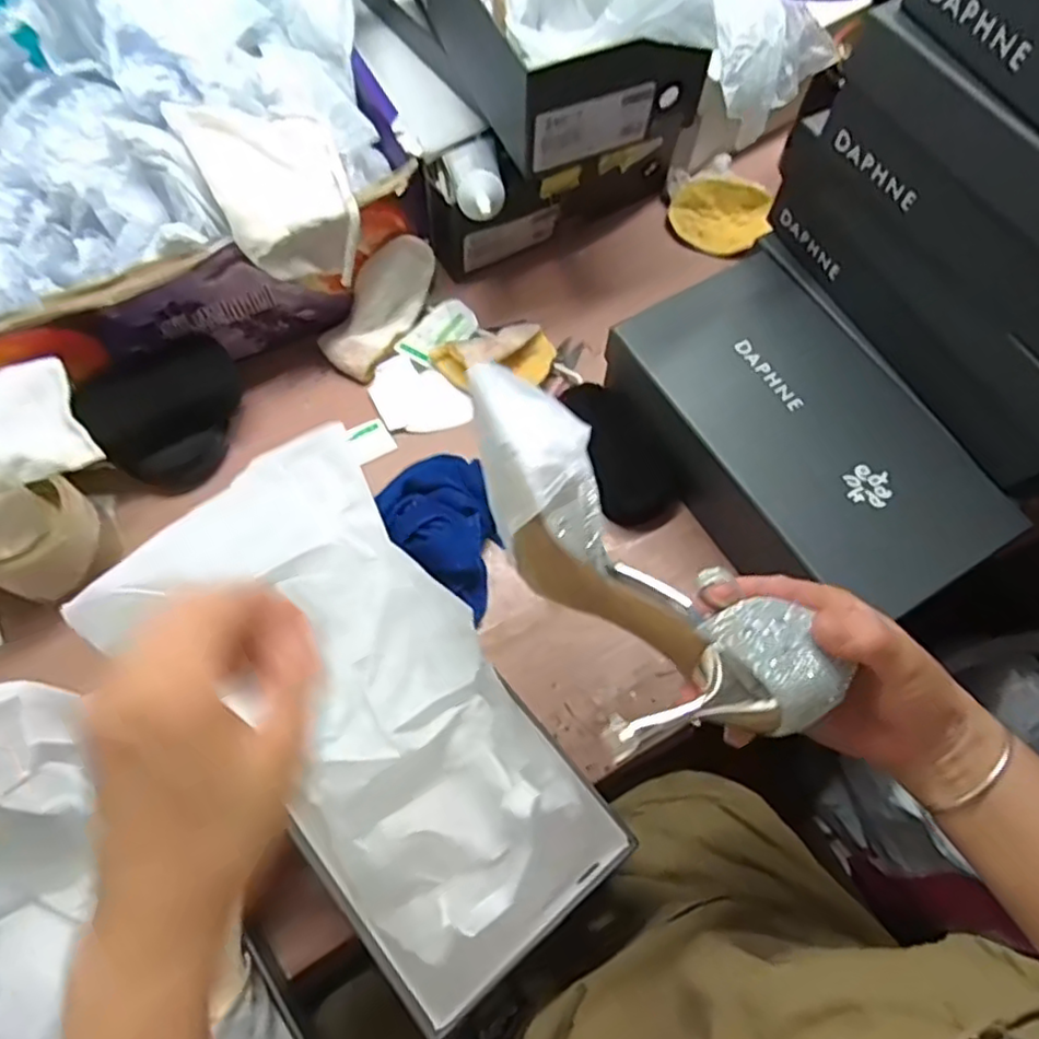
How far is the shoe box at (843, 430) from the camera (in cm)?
57.6
